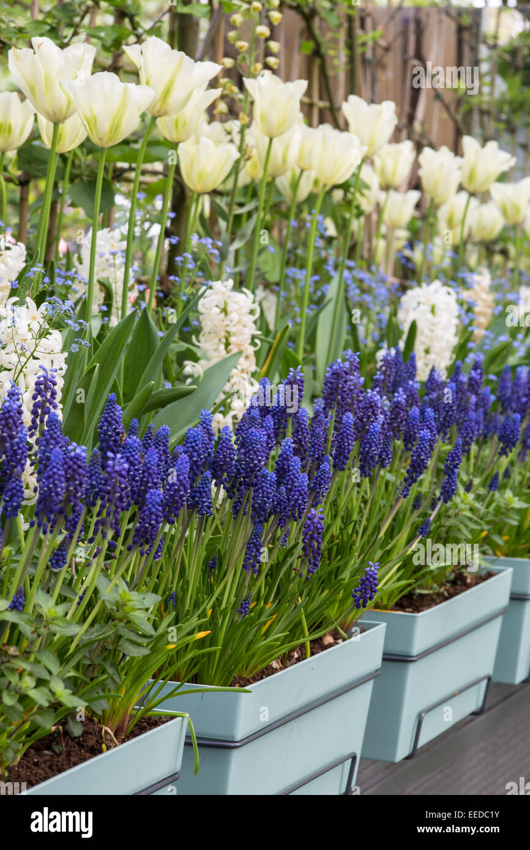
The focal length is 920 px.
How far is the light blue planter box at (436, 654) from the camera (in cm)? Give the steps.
Endpoints: (510, 570), (364, 758)
Physical size ≈ 45.2 cm
Size in pixels = √((510 - 364)² + (758 - 570)²) = 238 px
Distance = focal length · physical size / size in pixels = 920 · 45.2 / 238 = 174.7 cm
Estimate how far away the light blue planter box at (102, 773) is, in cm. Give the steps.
Endpoints: (26, 794), (185, 718)
Physical size ≈ 20.4 cm
Size in pixels = √((185 - 26)² + (794 - 718)²) = 176 px
Distance = focal length · physical size / size in pixels = 920 · 20.4 / 176 = 106.6 cm
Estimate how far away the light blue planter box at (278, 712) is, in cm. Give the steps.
Endpoints: (159, 706), (369, 706)
Physical size ≈ 30.2 cm
Size in pixels = 369 - 159 = 210 px
Distance = focal length · physical size / size in pixels = 920 · 30.2 / 210 = 132.3 cm
